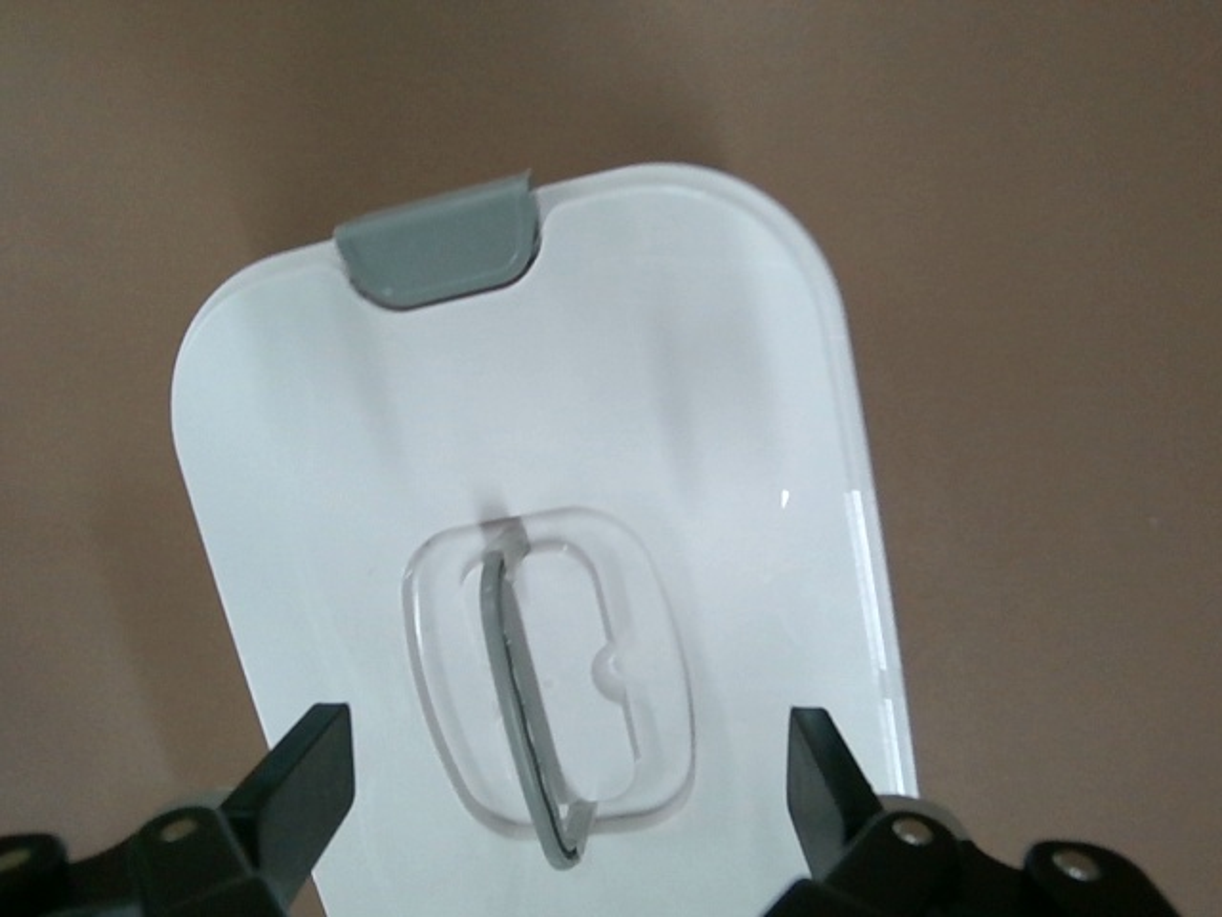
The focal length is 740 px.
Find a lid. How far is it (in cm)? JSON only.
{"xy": [548, 520], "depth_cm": 24.8}
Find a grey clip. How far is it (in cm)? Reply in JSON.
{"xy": [461, 243], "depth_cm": 22.3}
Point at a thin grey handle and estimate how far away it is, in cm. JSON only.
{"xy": [562, 831], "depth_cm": 26.4}
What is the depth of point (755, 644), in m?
0.246
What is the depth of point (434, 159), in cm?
37.6
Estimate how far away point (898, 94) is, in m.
0.346
